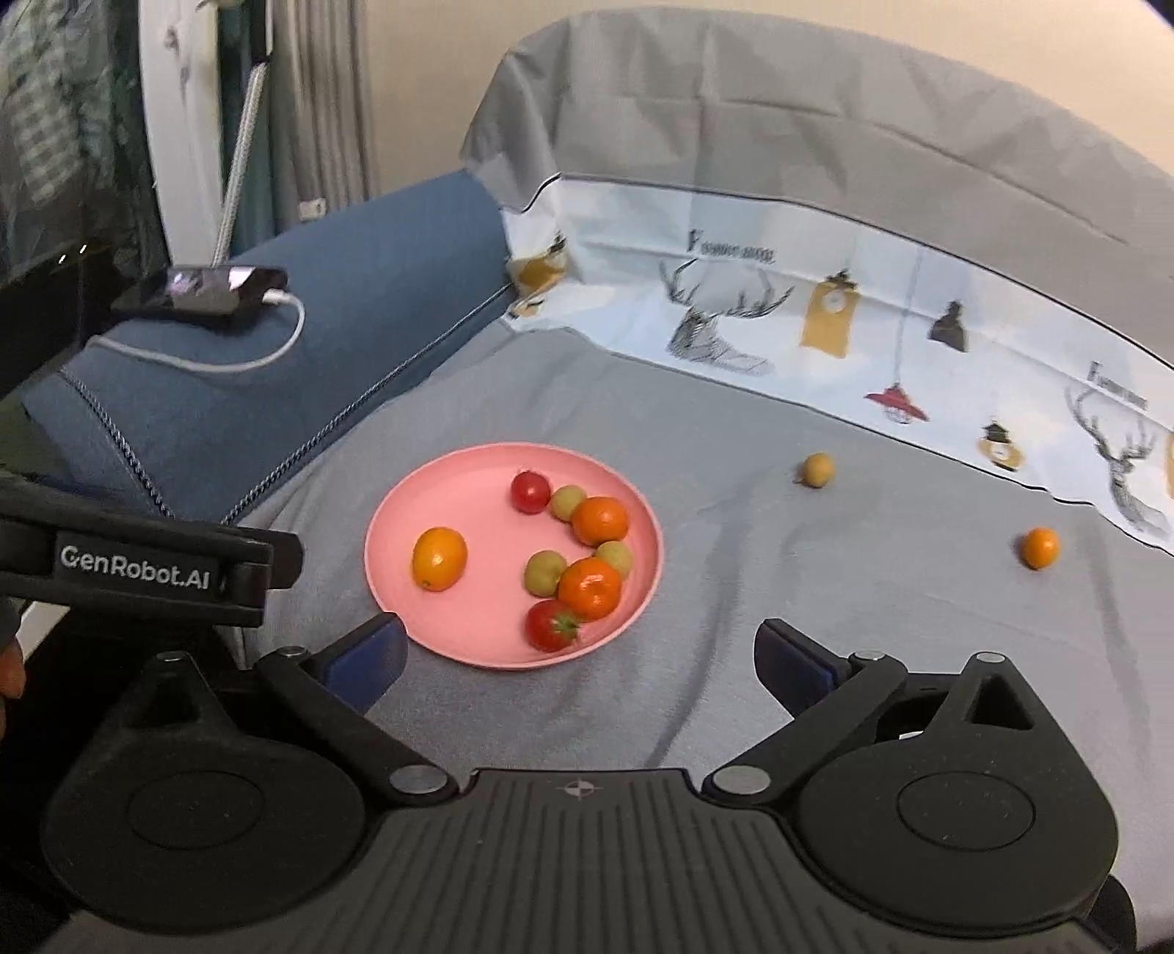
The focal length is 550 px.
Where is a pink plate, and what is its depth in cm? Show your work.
Location: (412, 507)
Opposite edges: (363, 556), (664, 556)
Span in the image = 664 - 363 = 301 px
Physical span: about 19.5 cm
Distance from the camera = focal length * physical span / span in the image = 550 * 19.5 / 301 = 35.6 cm
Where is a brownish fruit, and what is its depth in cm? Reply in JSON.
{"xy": [817, 470], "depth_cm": 43.6}
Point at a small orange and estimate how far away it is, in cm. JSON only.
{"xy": [1040, 547], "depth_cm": 35.9}
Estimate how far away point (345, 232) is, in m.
0.453
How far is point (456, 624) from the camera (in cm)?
32.5
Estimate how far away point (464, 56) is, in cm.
73.8
